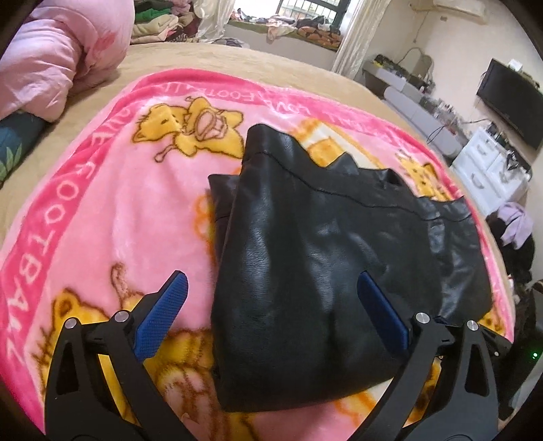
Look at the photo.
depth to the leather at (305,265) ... 0.150 meters
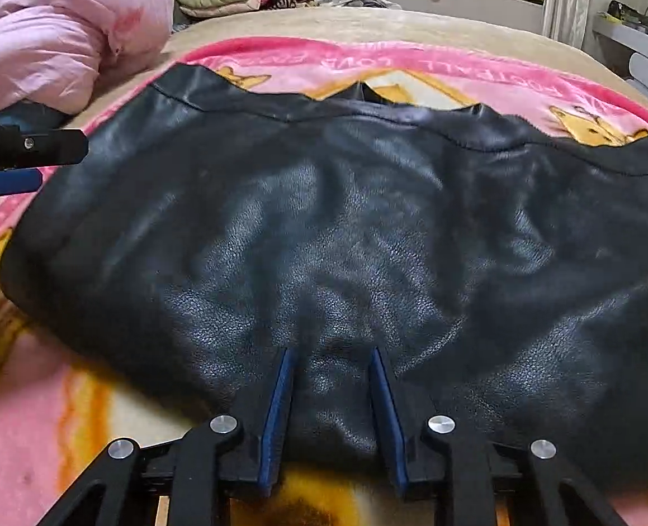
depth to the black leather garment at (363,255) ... 0.144 meters
